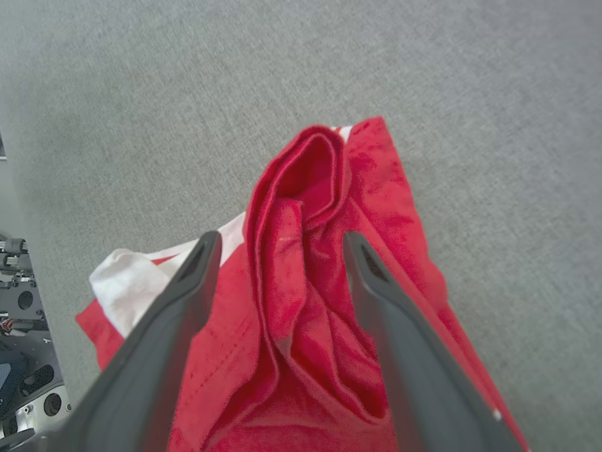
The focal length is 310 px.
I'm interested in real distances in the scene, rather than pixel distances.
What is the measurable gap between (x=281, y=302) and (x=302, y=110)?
110 millimetres

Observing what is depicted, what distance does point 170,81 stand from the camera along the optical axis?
0.19 m

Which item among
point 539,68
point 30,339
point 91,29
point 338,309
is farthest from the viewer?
point 30,339

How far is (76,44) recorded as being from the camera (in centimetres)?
21.8

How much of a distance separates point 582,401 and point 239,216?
0.544 feet

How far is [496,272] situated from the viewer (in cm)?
14.1

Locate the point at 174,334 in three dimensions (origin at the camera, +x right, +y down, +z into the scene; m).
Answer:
(-0.030, 0.025, 0.069)

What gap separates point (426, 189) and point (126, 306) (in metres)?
0.15

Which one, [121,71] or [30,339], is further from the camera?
[30,339]

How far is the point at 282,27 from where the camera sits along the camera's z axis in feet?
0.62

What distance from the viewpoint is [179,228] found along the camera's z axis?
17.0 centimetres

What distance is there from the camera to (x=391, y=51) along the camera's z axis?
17.7cm

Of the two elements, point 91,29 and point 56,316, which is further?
point 91,29

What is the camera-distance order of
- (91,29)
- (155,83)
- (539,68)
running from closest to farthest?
(539,68) → (155,83) → (91,29)

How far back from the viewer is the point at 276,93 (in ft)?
0.58

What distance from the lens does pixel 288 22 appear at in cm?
19.1

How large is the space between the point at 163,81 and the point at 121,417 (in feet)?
0.66

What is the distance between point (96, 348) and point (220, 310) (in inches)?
3.42

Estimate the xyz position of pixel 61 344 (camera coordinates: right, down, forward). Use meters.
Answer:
(-0.148, 0.074, 0.176)

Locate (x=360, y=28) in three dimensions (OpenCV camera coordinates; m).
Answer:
(0.036, -0.118, 0.184)

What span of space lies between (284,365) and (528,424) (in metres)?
0.10

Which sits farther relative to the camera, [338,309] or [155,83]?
[155,83]

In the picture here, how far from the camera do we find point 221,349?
123 mm
